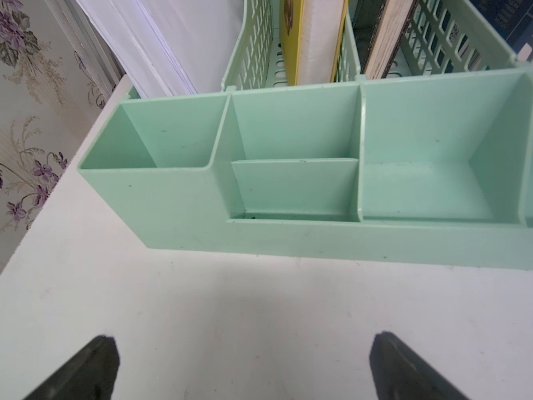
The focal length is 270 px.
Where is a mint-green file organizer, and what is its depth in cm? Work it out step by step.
Pixel: (322, 239)
Edge pixels: (356, 83), (356, 259)
Size in pixels = 259 - 83 = 176 px
Actual size ≈ 10.3 cm
Depth = focal length * actual size / size in pixels = 270 * 10.3 / 176 = 15.8 cm
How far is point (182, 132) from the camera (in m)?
0.198
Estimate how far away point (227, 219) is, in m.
0.168
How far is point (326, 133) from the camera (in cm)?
18.1
